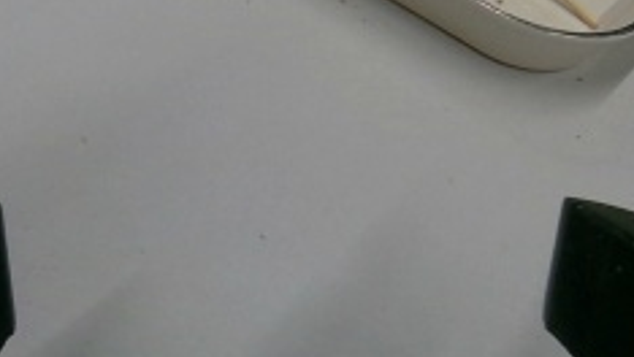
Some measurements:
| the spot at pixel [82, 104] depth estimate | 14.7 centimetres. |
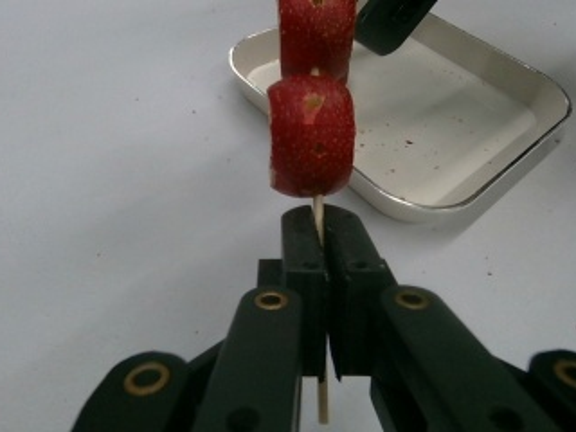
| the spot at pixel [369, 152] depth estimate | 19.8 centimetres. |
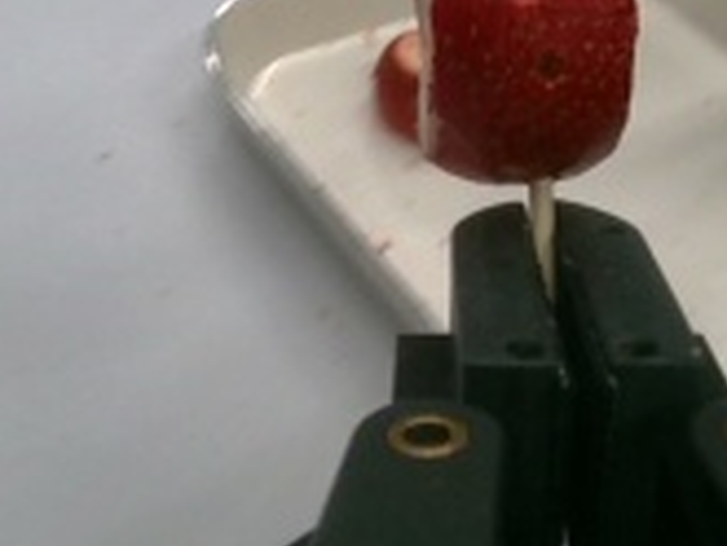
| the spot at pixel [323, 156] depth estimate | 21.3 centimetres. |
